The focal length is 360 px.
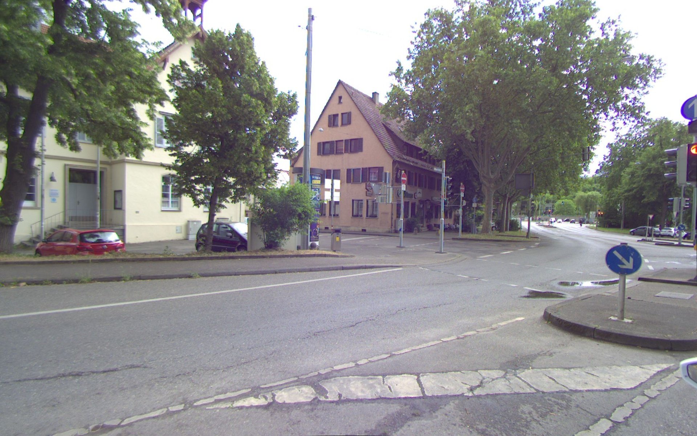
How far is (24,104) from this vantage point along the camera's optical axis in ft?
37.1

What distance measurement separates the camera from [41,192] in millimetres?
19575

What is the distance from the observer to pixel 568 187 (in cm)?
5283

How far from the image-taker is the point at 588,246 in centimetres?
2061

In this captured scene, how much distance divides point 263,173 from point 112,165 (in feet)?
49.1

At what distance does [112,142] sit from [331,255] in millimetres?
11244

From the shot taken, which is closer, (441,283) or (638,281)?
(441,283)

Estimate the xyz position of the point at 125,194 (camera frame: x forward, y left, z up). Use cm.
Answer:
(2048, 1296, 141)

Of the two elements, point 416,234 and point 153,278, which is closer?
point 153,278

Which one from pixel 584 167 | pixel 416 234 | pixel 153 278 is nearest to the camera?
pixel 153 278

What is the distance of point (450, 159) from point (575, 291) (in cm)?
3076

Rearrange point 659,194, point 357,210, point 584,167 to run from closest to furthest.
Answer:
point 357,210
point 584,167
point 659,194

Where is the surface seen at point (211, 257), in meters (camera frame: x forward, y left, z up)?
(10.24, 4.02, -1.01)

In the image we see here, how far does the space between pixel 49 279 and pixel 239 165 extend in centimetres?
479

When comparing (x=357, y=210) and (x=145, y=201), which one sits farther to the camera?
(x=357, y=210)

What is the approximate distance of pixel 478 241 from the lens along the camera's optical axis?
22977mm

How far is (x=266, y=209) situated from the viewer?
13.0 meters

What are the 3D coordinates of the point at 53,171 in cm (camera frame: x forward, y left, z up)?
(1992, 1659, 262)

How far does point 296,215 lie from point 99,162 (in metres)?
16.1

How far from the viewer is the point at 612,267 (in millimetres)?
5163

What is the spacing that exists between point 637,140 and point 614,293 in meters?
87.8

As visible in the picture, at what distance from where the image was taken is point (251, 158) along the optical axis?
10698 millimetres

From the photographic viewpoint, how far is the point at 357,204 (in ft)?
114
